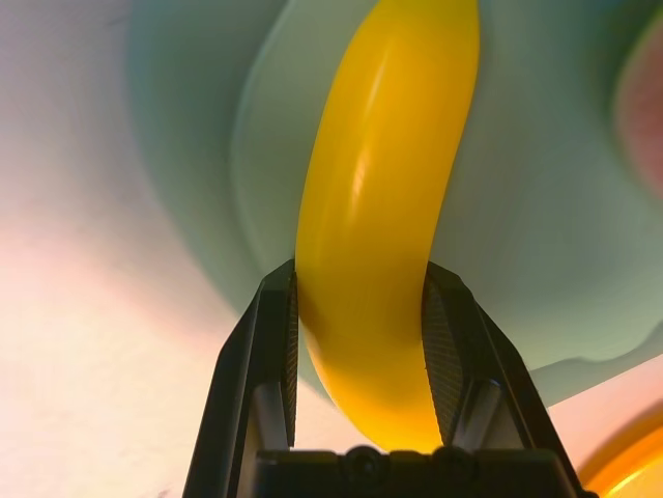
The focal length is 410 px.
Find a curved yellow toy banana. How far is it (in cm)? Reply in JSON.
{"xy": [395, 116], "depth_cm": 9.9}
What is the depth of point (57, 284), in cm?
13.8
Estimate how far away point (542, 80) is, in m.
0.118
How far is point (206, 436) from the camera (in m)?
0.070
